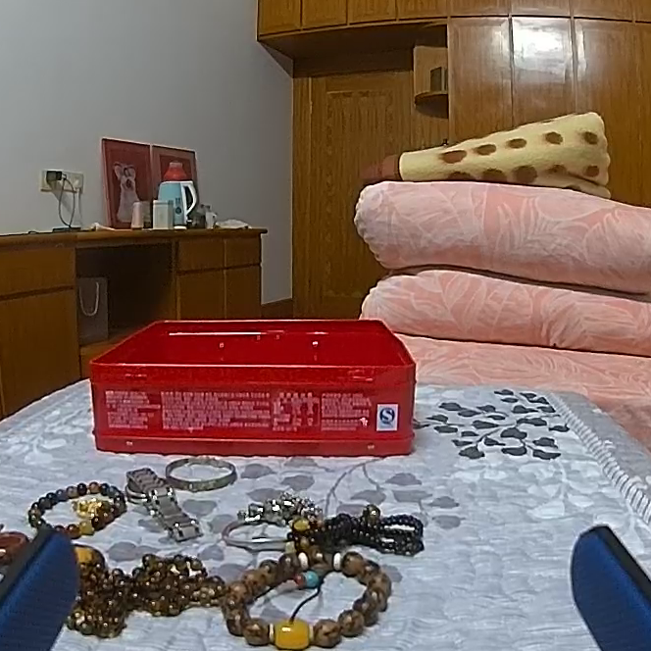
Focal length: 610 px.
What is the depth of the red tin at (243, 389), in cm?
45.0
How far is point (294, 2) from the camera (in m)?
3.502
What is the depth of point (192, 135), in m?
3.198
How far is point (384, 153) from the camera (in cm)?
398.9
